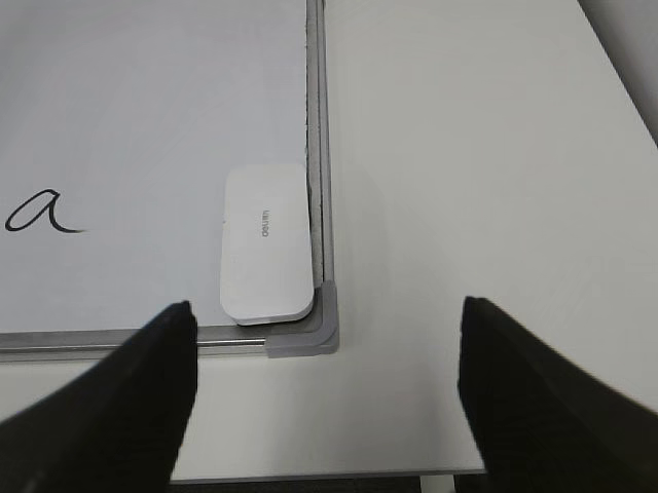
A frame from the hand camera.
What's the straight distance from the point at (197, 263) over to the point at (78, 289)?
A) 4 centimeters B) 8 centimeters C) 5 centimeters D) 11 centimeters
B
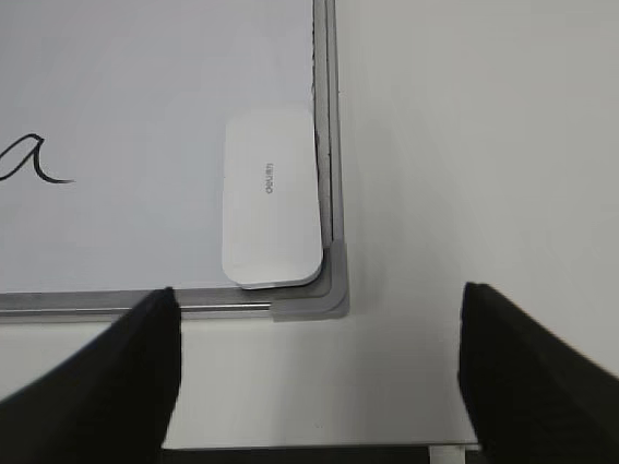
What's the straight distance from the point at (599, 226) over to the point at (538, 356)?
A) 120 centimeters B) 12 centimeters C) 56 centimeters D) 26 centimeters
D
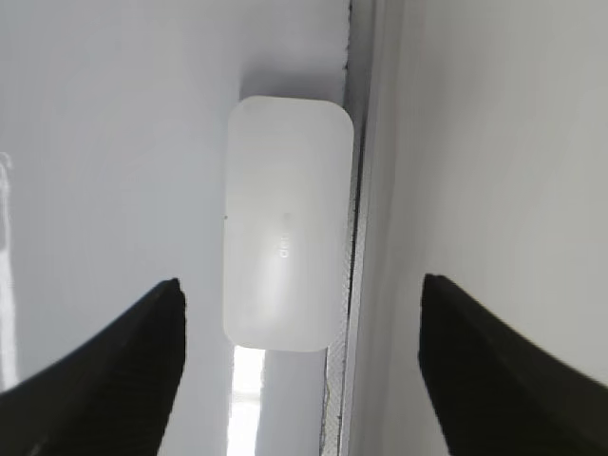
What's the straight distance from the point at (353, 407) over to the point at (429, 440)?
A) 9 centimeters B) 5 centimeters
B
